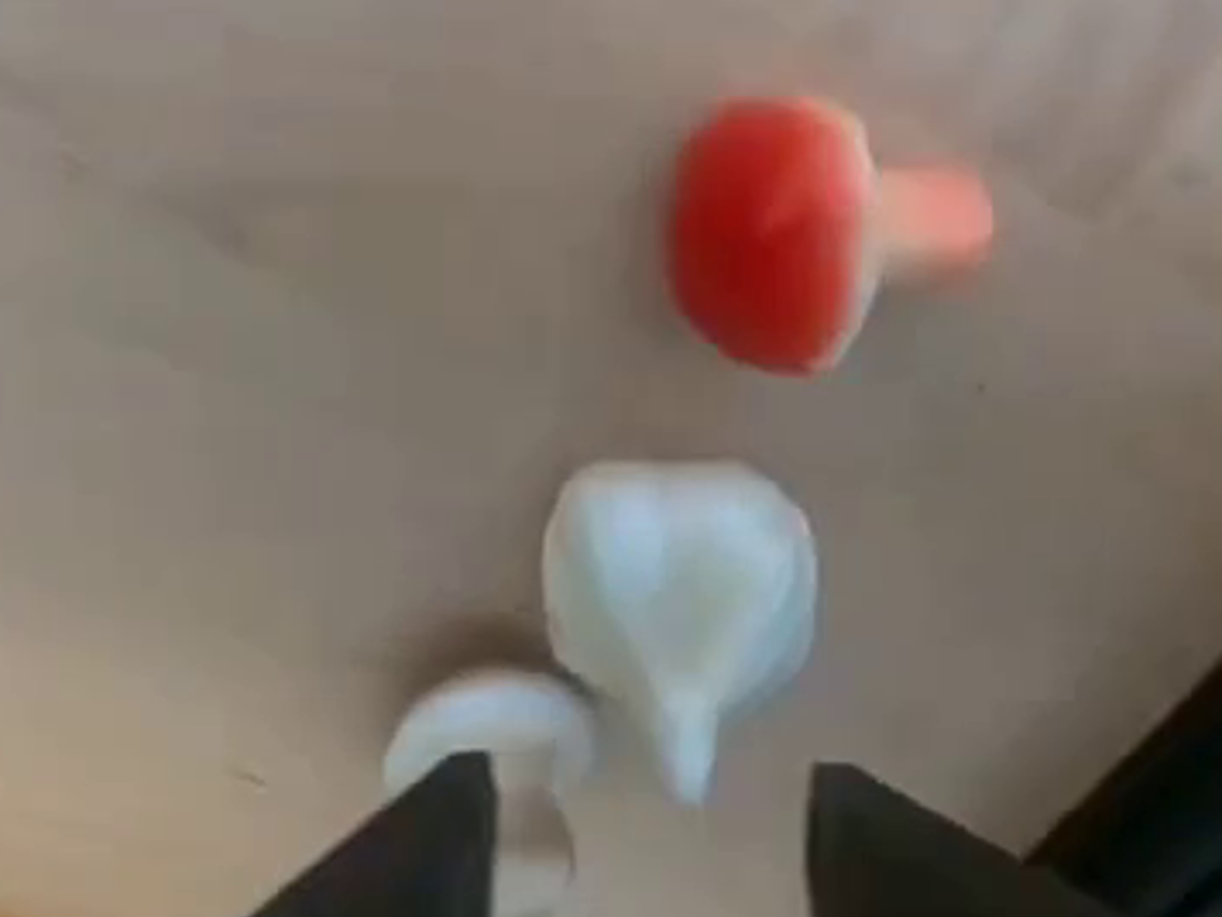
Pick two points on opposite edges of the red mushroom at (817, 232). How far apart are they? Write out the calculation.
Real size ~ 2.5 cm
Opposite edges: (752, 366), (867, 131)
Apparent size = sqrt((867 - 752)**2 + (366 - 131)**2) = 262 px
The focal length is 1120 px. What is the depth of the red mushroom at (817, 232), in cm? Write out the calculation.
Depth = focal length * real size / apparent size = 1120 * 2.5 / 262 = 10.7 cm
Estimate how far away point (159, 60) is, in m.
0.114
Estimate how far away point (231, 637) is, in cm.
15.4
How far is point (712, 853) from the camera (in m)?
0.185
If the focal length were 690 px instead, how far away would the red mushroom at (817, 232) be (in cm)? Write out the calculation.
Depth = focal length * real size / apparent size = 690 * 2.5 / 262 = 6.6 cm
